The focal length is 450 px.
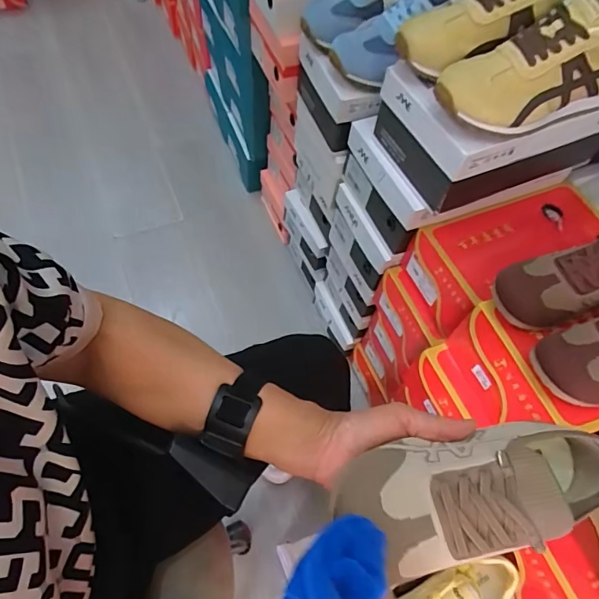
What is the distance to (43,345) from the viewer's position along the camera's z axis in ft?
0.86

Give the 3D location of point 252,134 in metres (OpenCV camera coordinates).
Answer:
(-0.135, -0.429, 1.260)

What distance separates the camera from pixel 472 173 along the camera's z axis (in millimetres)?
589

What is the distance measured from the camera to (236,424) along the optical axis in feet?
1.07

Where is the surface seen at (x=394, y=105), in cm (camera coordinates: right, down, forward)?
(12.3, -25.0, 64.6)

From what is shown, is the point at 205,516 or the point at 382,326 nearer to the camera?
the point at 205,516

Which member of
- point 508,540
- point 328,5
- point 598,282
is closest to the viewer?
point 508,540

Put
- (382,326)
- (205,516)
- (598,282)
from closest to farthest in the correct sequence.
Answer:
1. (205,516)
2. (598,282)
3. (382,326)

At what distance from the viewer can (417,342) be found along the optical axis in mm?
728

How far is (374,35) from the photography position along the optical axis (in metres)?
0.71

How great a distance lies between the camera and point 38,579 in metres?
0.20

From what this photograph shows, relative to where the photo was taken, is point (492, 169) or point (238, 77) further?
point (238, 77)

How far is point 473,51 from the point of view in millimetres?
578

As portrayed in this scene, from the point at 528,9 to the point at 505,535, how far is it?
0.57 meters

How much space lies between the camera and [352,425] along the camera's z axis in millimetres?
341

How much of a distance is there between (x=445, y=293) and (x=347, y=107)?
0.33 m

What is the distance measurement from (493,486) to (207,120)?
4.698ft

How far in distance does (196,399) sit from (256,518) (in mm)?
658

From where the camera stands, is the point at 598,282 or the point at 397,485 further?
the point at 598,282

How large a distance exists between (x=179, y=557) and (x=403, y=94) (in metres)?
0.63

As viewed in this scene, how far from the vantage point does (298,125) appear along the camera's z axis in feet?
3.07

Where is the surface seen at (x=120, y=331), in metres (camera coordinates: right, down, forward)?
(-0.137, 0.027, 0.326)

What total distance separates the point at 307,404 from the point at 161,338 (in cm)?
12.8
